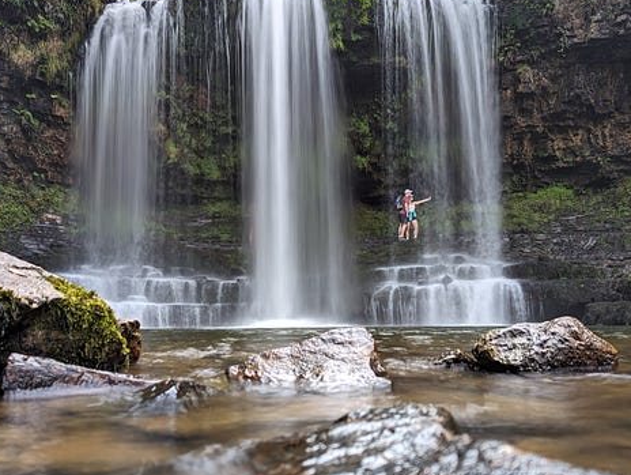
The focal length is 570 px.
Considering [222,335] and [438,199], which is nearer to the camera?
[222,335]

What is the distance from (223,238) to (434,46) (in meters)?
8.48

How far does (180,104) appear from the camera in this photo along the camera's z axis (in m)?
17.9

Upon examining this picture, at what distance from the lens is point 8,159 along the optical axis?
16365 millimetres

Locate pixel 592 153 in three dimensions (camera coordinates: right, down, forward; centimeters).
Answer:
(823, -246, 1743)

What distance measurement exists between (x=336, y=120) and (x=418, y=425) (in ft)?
53.2

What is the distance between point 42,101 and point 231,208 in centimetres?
633

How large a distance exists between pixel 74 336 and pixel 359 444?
3.34 meters

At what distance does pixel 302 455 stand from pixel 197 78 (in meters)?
17.1

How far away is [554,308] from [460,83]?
804cm

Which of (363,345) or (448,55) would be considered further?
(448,55)

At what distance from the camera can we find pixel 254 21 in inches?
675

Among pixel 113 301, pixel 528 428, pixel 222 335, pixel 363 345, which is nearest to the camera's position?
pixel 528 428

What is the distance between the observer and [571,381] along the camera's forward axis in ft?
13.4

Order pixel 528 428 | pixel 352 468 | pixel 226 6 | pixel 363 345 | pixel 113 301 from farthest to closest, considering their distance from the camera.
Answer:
pixel 226 6, pixel 113 301, pixel 363 345, pixel 528 428, pixel 352 468

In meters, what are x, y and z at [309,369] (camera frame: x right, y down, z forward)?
(-0.05, 1.00, 4.22)

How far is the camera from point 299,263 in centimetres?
1649

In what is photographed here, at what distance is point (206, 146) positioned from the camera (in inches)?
716

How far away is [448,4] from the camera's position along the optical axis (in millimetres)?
17635

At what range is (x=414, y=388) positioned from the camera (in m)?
3.90

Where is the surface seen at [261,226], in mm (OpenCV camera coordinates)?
(-1611, -293, 16856)

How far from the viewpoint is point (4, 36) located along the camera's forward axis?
16204mm

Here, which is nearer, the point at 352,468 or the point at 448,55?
the point at 352,468
